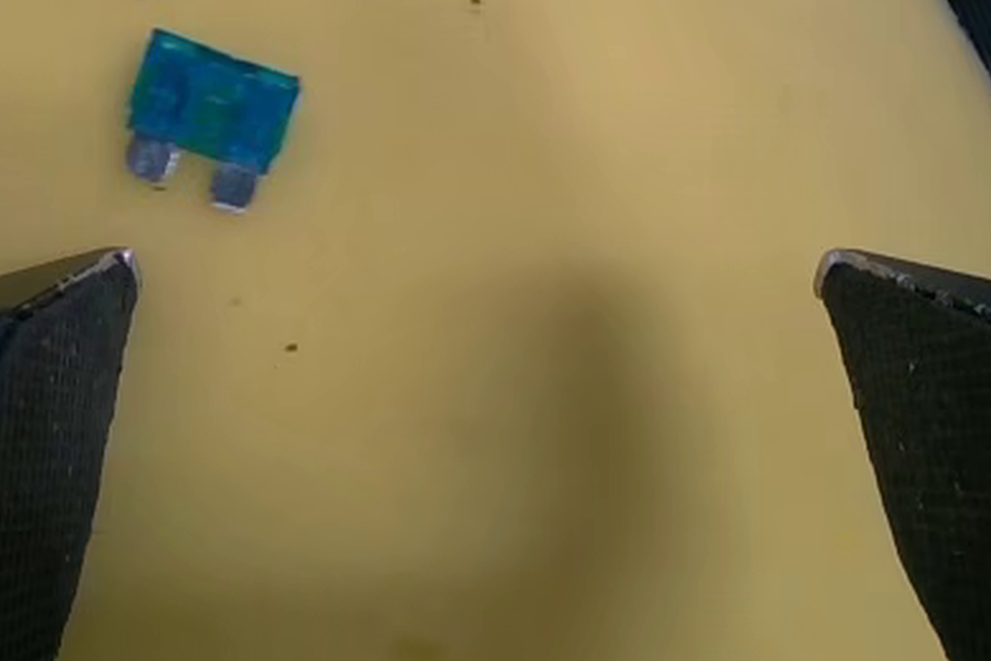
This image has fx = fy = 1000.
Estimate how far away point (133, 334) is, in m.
0.103
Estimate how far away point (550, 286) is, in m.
0.125
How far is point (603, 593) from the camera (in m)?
0.105
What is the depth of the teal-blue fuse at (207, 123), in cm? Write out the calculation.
Actual span ~ 1.8 cm
Opposite edges: (129, 97), (281, 149)
Span in the image = sqrt((281 - 129)**2 + (149 - 97)**2) = 161 px
Depth = focal length * actual span / span in the image = 1000 * 1.8 / 161 = 11.2 cm
